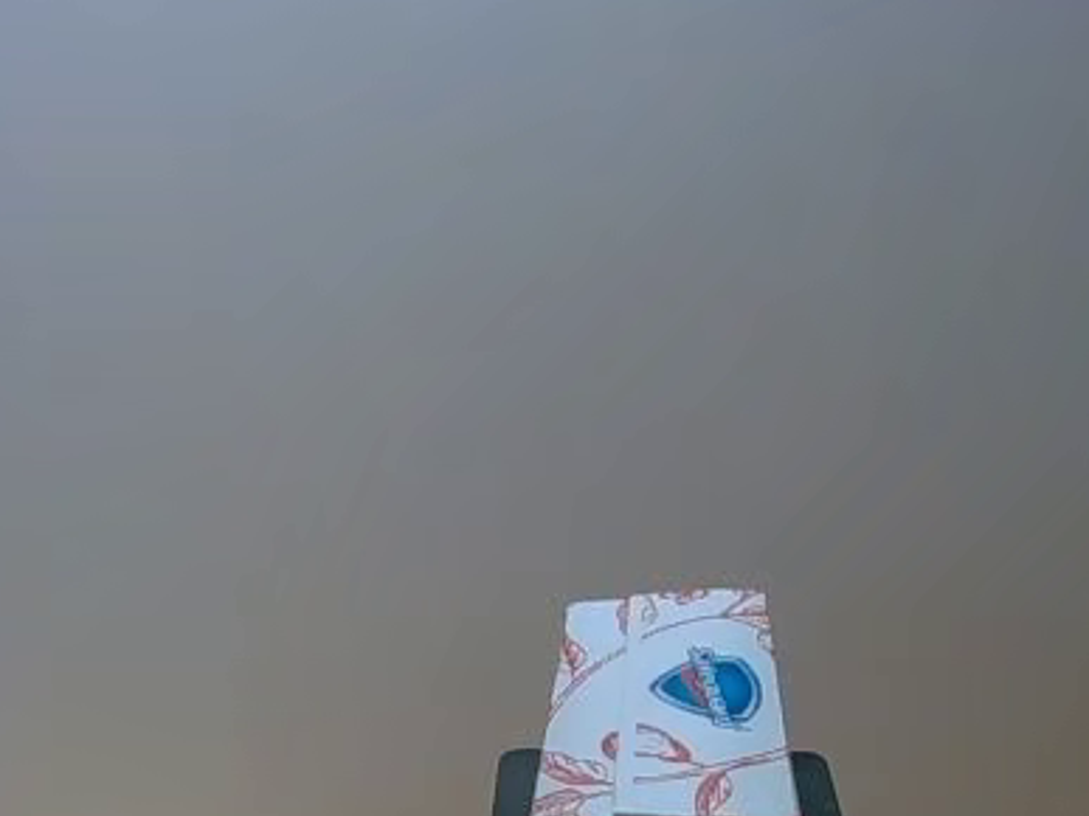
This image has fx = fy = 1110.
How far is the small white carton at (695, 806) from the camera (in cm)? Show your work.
Real size ~ 3.5 cm
Edges: (532, 808), (797, 805)
Size in pixels = sqrt((797 - 532)**2 + (808 - 805)**2) = 265 px
Depth = focal length * real size / size in pixels = 1110 * 3.5 / 265 = 14.7 cm
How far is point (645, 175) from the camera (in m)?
0.392
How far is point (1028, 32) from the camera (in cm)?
35.8
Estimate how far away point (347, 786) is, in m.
0.462
